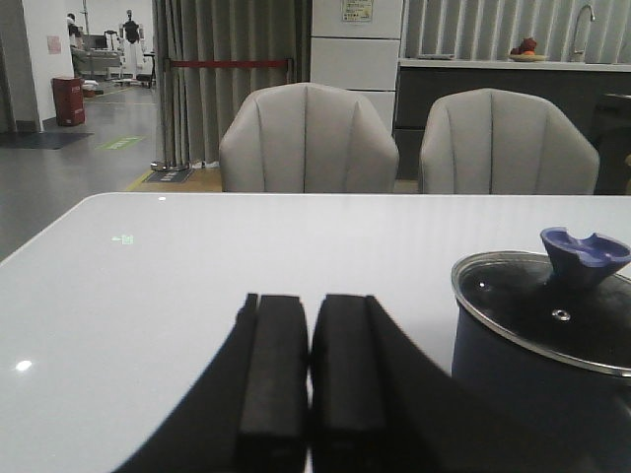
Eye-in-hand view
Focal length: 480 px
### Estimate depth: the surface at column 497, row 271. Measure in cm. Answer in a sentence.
The surface at column 497, row 271 sits about 39.8cm away.

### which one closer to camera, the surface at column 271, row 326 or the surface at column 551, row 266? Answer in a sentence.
The nearer one is the surface at column 271, row 326.

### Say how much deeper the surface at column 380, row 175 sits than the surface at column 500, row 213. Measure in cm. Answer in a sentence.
The gap is 42.5cm.

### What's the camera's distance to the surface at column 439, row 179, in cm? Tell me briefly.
Somewhere near 127.3cm.

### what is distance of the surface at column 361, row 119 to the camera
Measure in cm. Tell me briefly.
Somewhere near 130.6cm.

